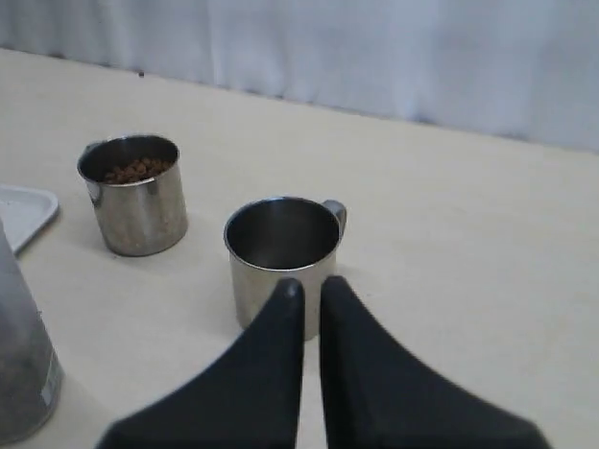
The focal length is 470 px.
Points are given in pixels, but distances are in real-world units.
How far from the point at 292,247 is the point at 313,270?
7.9cm

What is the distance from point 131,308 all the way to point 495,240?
1.099 ft

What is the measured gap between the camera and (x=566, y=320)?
0.385 metres

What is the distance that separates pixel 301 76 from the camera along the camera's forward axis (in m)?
0.661

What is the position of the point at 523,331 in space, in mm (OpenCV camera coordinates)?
(173, 83, 375)

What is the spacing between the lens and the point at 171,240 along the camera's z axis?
0.437 metres

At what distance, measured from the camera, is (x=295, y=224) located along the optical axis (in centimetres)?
37.7

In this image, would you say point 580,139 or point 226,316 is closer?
point 226,316

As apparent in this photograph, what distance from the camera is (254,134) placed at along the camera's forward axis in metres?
0.612

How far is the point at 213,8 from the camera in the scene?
25.23 inches

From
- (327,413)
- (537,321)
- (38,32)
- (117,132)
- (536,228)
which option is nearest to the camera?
(327,413)

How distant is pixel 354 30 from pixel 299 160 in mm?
187

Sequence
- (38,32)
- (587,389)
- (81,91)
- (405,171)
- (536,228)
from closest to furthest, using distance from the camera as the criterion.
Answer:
(587,389)
(536,228)
(405,171)
(81,91)
(38,32)

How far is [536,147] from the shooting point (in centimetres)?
59.4

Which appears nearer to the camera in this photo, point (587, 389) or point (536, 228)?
point (587, 389)

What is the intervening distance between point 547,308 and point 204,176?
36.3 cm

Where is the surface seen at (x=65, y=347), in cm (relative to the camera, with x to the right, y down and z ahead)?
(-17.3, 9.1, 35.6)

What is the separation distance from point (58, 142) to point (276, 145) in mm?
272

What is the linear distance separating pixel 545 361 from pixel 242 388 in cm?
35.0

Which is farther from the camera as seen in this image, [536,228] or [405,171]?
[405,171]

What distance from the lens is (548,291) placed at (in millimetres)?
409

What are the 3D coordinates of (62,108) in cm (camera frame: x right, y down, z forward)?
(-33.2, -16.2, 66.1)

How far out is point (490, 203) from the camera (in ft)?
1.648
